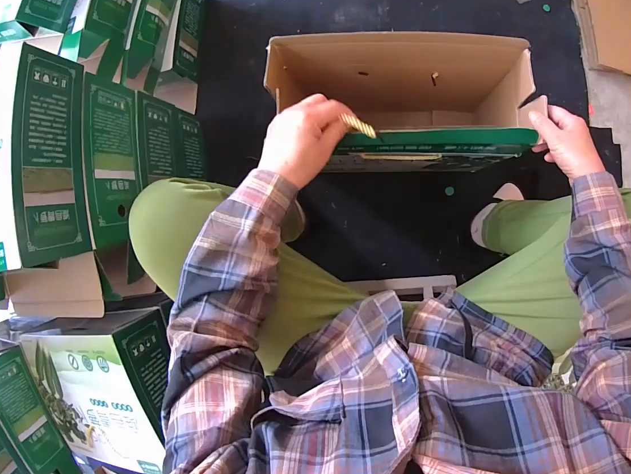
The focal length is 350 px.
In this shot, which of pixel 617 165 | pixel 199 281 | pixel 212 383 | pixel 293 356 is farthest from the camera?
pixel 617 165

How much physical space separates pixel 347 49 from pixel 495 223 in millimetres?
393

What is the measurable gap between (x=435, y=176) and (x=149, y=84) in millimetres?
673

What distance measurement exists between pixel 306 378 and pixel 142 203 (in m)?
0.281

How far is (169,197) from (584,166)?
471mm

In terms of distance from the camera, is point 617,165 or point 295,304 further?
point 617,165

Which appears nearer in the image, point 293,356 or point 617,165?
point 293,356

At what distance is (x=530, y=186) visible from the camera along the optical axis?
2.172 feet

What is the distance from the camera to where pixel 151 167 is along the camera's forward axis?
579 millimetres

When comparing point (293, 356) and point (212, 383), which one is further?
point (293, 356)

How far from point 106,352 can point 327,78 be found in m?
0.524

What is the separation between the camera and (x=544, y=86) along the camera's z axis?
25.48 inches

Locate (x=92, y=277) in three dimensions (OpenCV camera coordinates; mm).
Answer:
(-316, 59, 410)

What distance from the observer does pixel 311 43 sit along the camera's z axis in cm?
42.1

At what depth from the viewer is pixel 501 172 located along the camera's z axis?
0.683 metres

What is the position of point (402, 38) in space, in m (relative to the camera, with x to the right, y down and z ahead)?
(0.108, -0.271, 0.410)

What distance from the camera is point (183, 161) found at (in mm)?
686

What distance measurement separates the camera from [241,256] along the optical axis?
34.2 centimetres

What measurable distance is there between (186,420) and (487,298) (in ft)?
1.240

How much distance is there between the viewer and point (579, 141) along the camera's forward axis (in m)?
0.296

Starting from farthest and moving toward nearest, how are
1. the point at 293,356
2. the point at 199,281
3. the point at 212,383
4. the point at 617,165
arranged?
the point at 617,165, the point at 293,356, the point at 199,281, the point at 212,383

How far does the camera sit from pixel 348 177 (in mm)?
747

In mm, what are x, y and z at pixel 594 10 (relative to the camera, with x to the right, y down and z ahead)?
(658, -567, 510)
